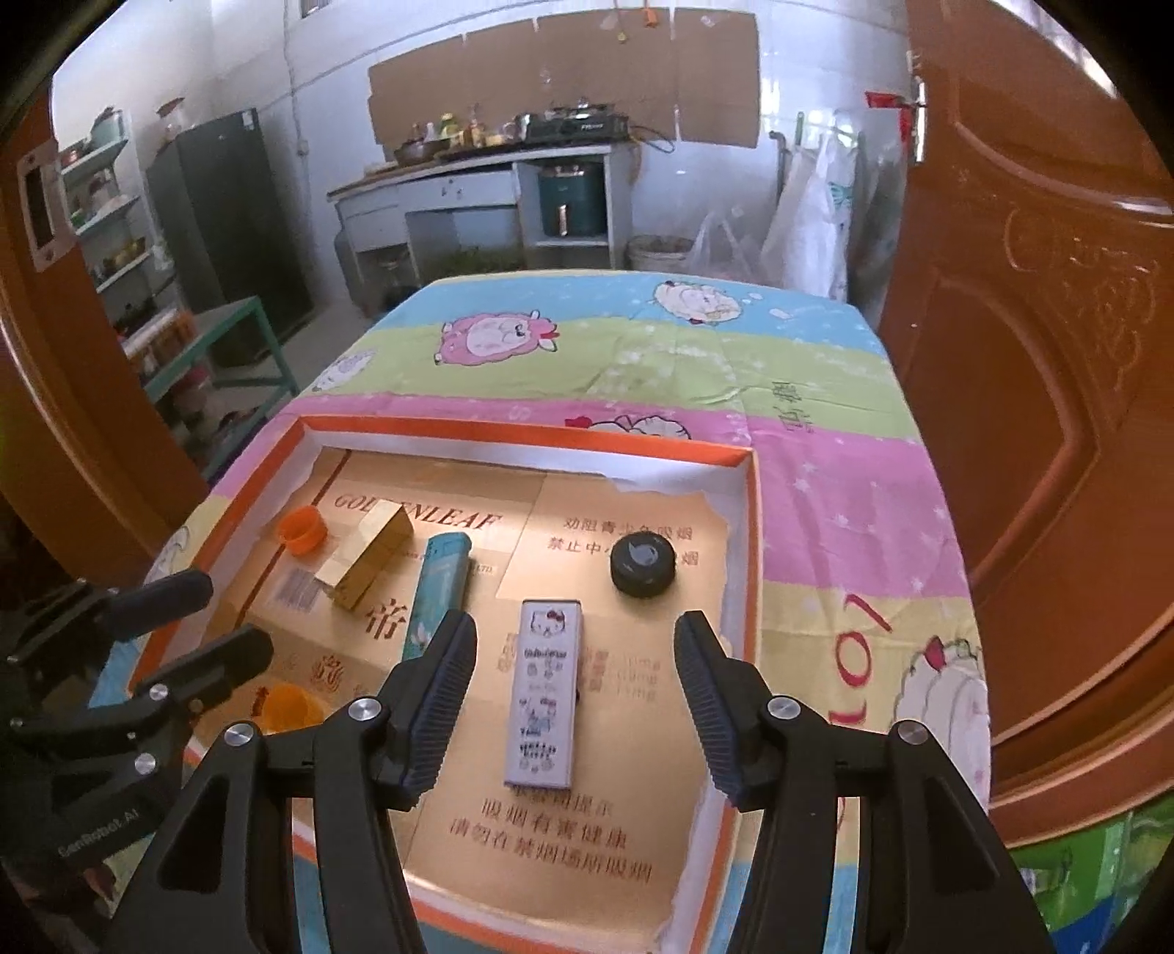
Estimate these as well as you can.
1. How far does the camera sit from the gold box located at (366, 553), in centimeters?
20.8 cm from the camera.
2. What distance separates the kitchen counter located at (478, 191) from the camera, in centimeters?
Estimated at 131.4 cm.
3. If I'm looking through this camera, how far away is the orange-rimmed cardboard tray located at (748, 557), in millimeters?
Roughly 188 mm from the viewpoint.
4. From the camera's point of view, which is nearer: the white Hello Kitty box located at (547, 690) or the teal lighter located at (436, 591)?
The white Hello Kitty box is the nearer one.
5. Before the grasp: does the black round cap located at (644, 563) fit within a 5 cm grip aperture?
yes
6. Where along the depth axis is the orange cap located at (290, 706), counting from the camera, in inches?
The orange cap located at (290, 706) sits about 6.3 in away.
